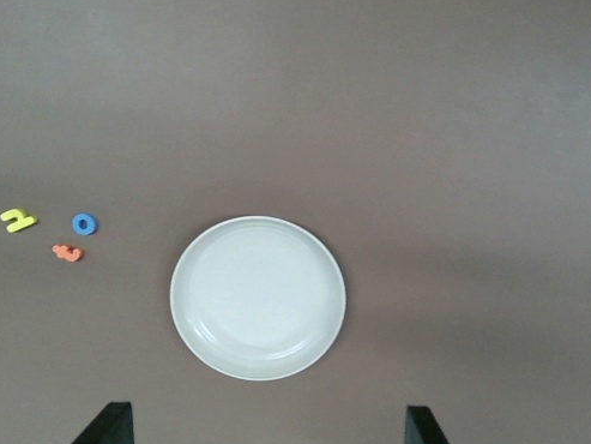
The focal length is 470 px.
Question: What's the 3D distance point x=357, y=198 to point x=297, y=292? Answer in millimeters. A rough figure will do.
Answer: 128

Question: How far is the beige plate near x=259, y=298 from where the picture was taken? Answer in millimeters. A rough figure will do.
Answer: 542

Question: Is point x=520, y=97 farther from the camera than point x=185, y=432, or is it the other way around?
Answer: point x=185, y=432

